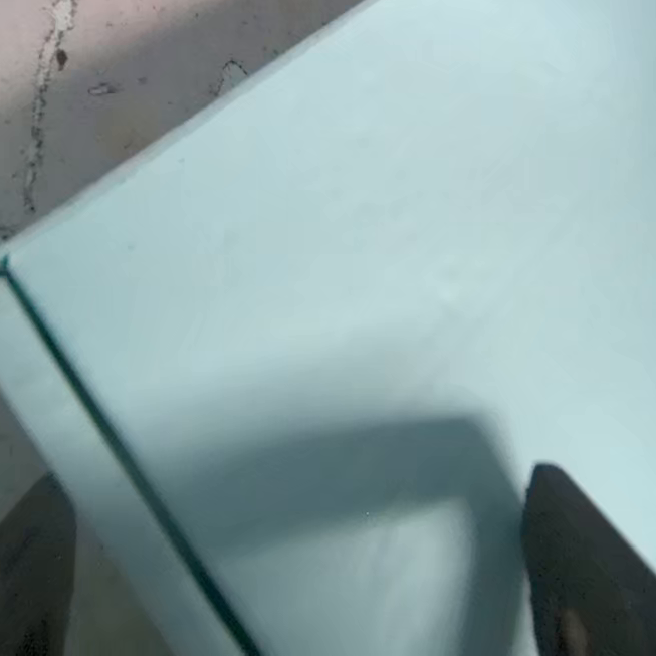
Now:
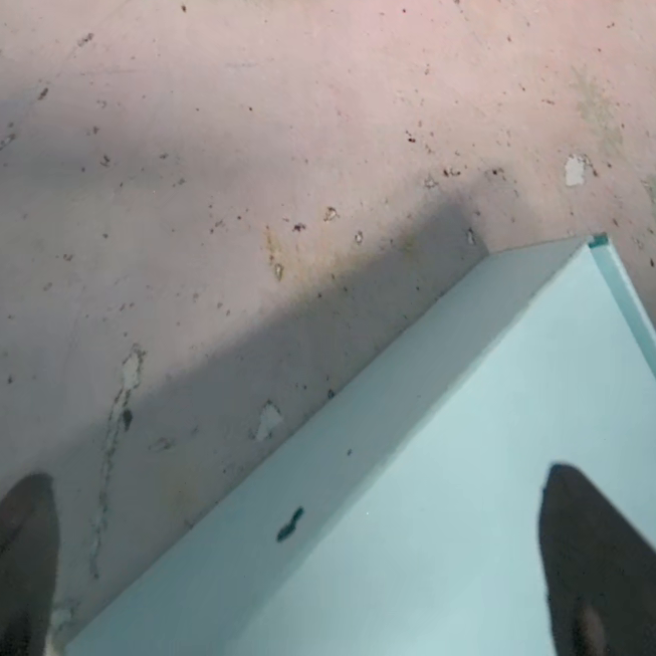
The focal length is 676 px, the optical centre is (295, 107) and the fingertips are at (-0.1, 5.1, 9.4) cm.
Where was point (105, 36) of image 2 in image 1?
out of view
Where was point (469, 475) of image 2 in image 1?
[448, 35]
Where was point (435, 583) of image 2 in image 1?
[407, 146]
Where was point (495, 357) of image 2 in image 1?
out of view
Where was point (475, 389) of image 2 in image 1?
out of view
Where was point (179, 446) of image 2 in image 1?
[125, 93]
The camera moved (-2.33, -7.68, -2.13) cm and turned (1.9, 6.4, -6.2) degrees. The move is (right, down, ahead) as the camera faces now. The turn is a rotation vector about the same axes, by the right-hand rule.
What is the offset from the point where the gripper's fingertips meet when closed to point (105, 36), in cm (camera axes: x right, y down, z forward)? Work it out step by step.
Match in image 1: out of view, so can't triangulate
Depth by eye ~ 17.5 cm
Right of the camera = (x - centre x) * depth / focal length = (105 - 295) * 17.5 / 676 = -4.9 cm
Down from the camera = (y - centre y) * depth / focal length = (36 - 107) * 17.5 / 676 = -1.8 cm
Offset = (right, down, depth) - fingertips = (-4.9, -1.8, 17.5) - (-0.1, 5.1, 9.4) = (-4.8, -6.9, 8.1) cm
Would closing now pinch that exact spot? no
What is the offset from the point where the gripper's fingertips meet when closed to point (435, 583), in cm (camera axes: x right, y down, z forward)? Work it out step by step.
Match in image 1: (407, 146)
Lens distortion: small
Corrected for the turn = (407, 146) rotated by (-1.9, -6.4, 6.2) degrees = (325, 176)
Shift in y = 176 - 583 = -407 px
Pixels from centre = 176 - 107 = 69 px
Depth = (focal length * move down - pixels from centre * move ahead) / shift = (676 * (-7.68) - 69 * (-2.13)) / (-407) = (-5191.68 - (-146.97)) / (-407) = -5044.71 / (-407) = 12.4 cm
Right of the camera ~ 2.6 cm
Down from the camera ~ 8.1 cm
Offset = (right, down, depth) - fingertips = (2.6, 8.1, 12.4) - (-0.1, 5.1, 9.4) = (2.7, 3.0, 3.0) cm
Would closing now pinch that exact spot? no
